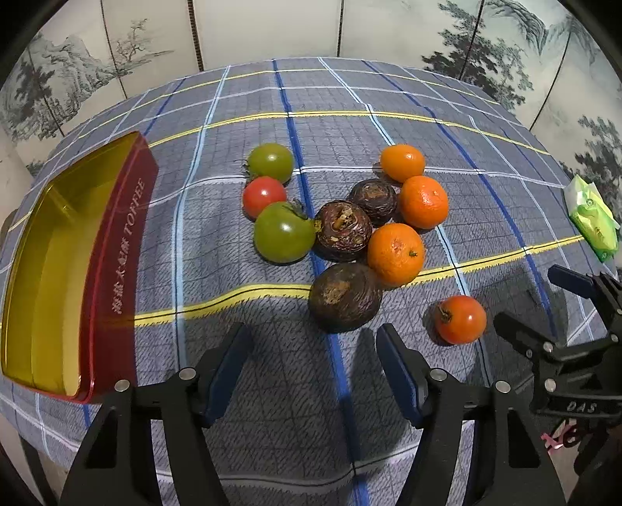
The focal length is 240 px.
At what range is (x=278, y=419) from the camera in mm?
109

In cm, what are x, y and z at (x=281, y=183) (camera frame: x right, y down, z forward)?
(-2.3, -6.2, 17.6)

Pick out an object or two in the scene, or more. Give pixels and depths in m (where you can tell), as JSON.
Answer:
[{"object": "open red toffee tin", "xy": [58, 273]}, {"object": "checked tablecloth", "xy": [233, 97], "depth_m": 0.279}]

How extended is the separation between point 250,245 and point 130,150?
14.3 cm

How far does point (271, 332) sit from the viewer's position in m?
0.130

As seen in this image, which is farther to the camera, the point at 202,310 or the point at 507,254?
the point at 507,254

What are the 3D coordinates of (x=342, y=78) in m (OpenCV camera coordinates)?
(0.054, -0.324, 0.325)

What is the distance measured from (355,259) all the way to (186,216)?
0.430 ft

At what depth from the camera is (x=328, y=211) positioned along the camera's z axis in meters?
0.150

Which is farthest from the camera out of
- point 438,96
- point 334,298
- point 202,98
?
point 438,96

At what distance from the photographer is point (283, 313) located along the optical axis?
0.135 m

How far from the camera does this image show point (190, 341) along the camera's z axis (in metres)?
0.127

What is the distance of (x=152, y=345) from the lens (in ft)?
0.407

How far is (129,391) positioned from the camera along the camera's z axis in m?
0.058

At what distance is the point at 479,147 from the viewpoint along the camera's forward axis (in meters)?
0.247

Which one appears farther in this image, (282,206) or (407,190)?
(407,190)

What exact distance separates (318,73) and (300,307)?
0.421 m

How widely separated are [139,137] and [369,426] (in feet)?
0.948
